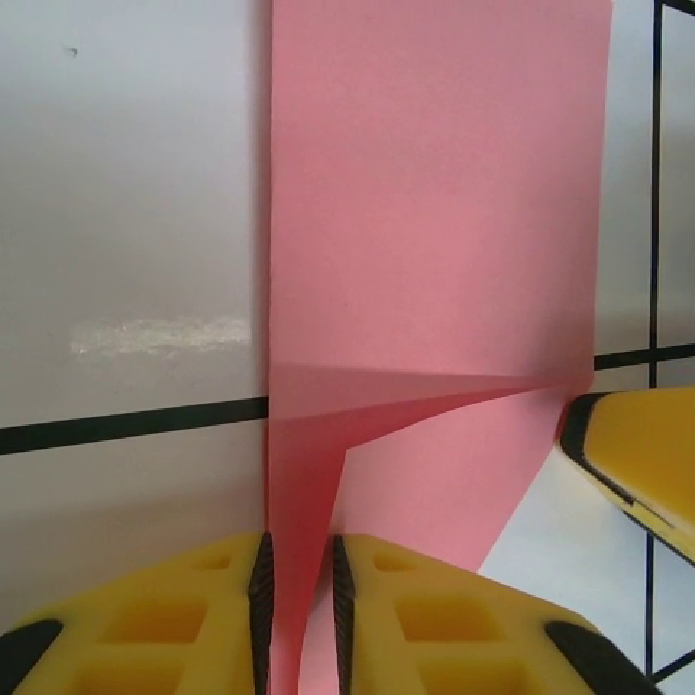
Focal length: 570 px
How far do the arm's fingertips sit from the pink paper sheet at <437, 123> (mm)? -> 91 mm.
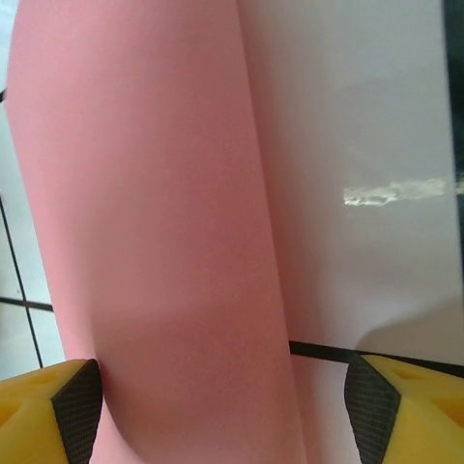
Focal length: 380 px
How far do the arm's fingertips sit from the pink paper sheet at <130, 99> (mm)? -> 68 mm.
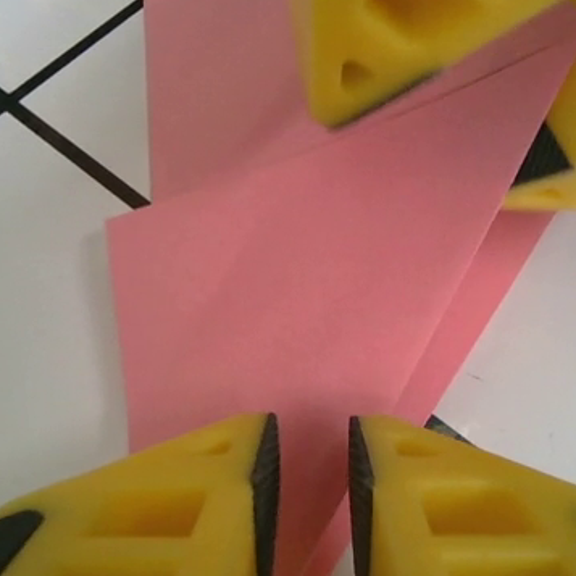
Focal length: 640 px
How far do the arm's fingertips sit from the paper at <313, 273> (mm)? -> 33 mm.
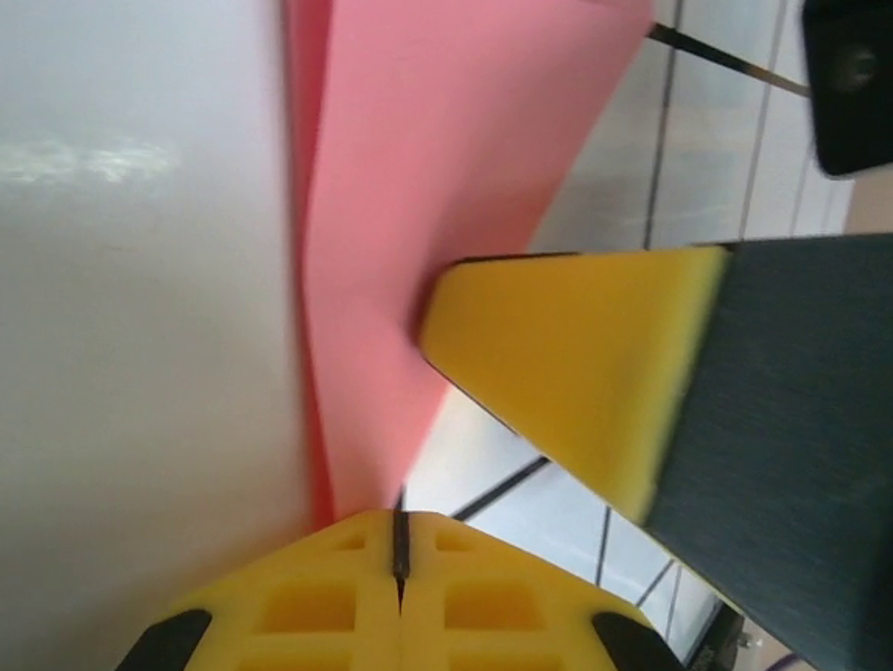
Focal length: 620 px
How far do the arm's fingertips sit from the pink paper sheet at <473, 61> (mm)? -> 76 mm.
